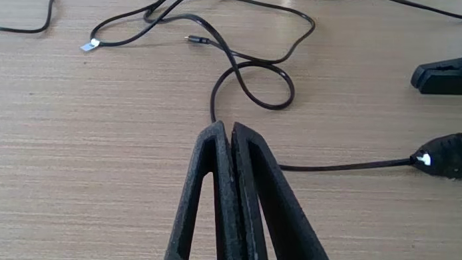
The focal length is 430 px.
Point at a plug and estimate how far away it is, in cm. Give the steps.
Position in the image: (449, 157)
Endpoints: (444, 136), (454, 178)
Span in the image = sqrt((454 - 444)^2 + (178 - 136)^2) = 43 px
Real span: about 3.1 cm
Depth = focal length * real span / span in the image = 430 * 3.1 / 43 = 31.0 cm
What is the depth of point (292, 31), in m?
0.435
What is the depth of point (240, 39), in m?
0.425
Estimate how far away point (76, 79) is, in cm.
37.7
